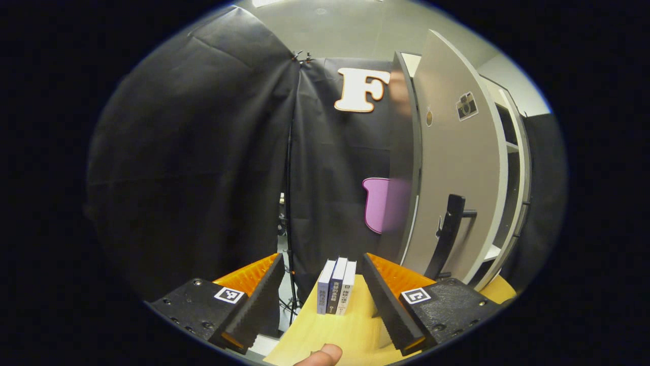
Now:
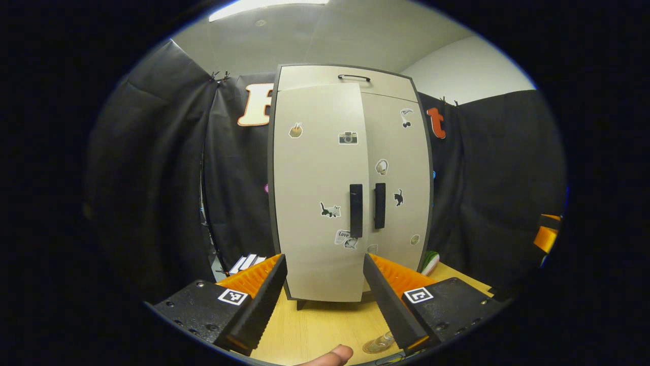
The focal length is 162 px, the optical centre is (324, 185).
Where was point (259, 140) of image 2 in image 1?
[360, 128]
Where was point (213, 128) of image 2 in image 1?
[301, 109]
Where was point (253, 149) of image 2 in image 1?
[350, 137]
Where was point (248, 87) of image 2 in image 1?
[340, 70]
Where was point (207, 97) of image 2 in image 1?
[292, 76]
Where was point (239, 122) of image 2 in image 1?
[336, 105]
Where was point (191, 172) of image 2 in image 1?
[274, 156]
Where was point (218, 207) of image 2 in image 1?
[302, 199]
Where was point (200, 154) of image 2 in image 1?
[287, 137]
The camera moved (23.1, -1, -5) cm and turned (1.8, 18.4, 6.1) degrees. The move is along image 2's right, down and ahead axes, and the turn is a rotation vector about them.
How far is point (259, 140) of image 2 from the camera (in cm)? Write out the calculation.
In image 1: (360, 128)
Lens distortion: too large to triangulate
Depth ~ 72.1 cm
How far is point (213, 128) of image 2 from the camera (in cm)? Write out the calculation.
In image 1: (301, 109)
Lens distortion: too large to triangulate
Depth ~ 64.9 cm
